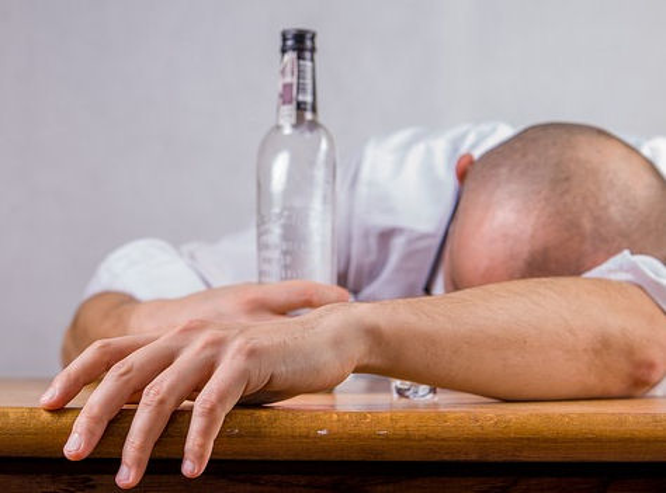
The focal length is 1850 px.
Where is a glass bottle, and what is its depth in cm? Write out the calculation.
Location: (297, 176)
Edges: (297, 30), (297, 277)
Apparent size = 277 - 30 = 247 px
Actual size ≈ 22.8 cm
Depth = focal length × actual size / apparent size = 1850 × 22.8 / 247 = 170.8 cm
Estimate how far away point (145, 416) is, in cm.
118.8
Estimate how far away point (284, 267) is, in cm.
168.8
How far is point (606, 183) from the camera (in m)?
1.782
